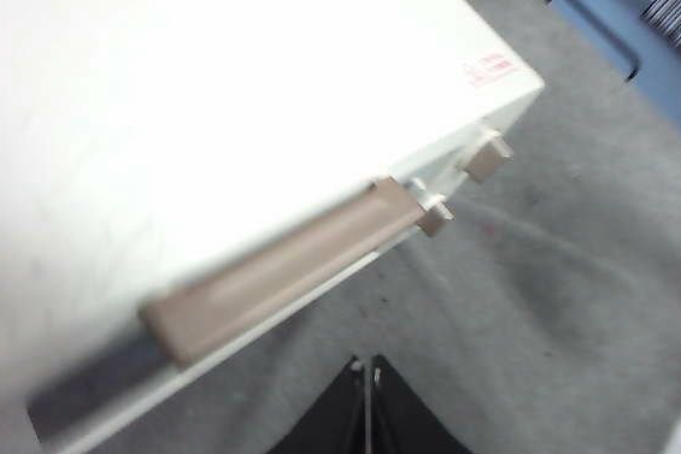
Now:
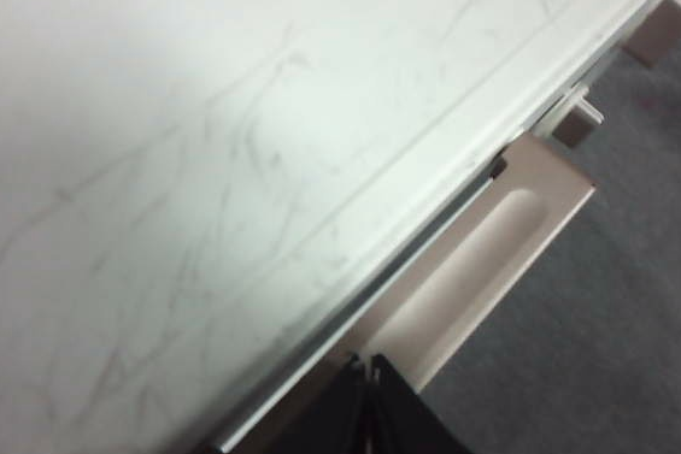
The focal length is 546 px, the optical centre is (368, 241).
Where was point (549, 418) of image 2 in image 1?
hidden
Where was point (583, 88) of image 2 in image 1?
[441, 195]
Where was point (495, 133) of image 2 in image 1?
[381, 173]
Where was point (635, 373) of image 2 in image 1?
[458, 417]
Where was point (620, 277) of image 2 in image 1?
[455, 345]
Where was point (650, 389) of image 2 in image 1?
[467, 431]
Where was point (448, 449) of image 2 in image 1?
on the gripper
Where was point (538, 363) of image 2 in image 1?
hidden
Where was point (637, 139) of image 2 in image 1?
[478, 252]
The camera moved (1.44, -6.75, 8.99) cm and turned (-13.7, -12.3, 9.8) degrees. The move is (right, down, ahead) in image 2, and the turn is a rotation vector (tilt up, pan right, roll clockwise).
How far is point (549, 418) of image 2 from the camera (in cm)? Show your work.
Match in image 1: hidden, so can't triangulate
Depth by eye ≈ 32.2 cm
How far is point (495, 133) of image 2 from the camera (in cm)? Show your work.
Match in image 1: (381, 173)
Lens distortion: small
Without the rotation = (381, 173) rotated by (13.7, 12.3, -9.8) degrees = (480, 18)
Shift in y = 18 - 133 = -115 px
Pixels from centre = 18 - 241 = -223 px
Depth = (focal length · move down - pixels from centre · move ahead) / shift = (546 · (-6.75) - (-223) · 8.99) / (-115) = (-3685.5 - (-2004.77)) / (-115) = -1680.73 / (-115) = 14.6 cm
